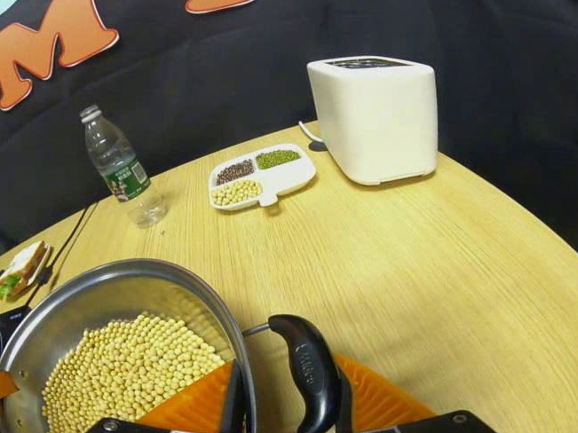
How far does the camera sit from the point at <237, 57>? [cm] 51.9
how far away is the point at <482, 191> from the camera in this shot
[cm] 28.6
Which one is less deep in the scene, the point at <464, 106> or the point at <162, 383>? point at <162, 383>
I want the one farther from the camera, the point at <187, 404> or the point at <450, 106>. point at <450, 106>
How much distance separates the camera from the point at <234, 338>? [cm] 13.1
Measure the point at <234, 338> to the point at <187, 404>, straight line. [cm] 5.1
